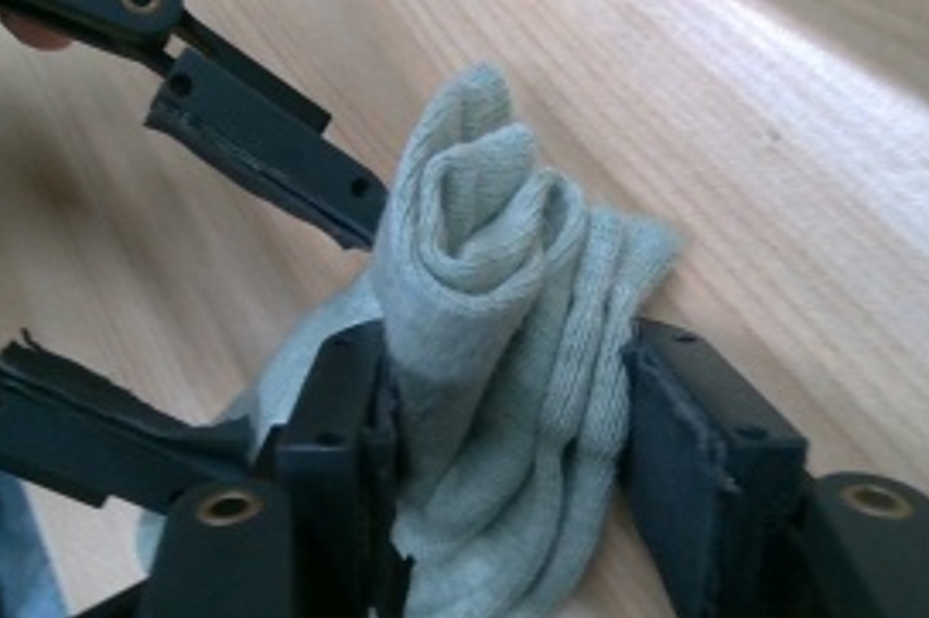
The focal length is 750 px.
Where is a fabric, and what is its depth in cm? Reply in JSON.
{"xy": [507, 285], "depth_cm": 7.9}
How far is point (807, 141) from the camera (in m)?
0.106
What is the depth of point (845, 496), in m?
0.064
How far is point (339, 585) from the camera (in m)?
0.068
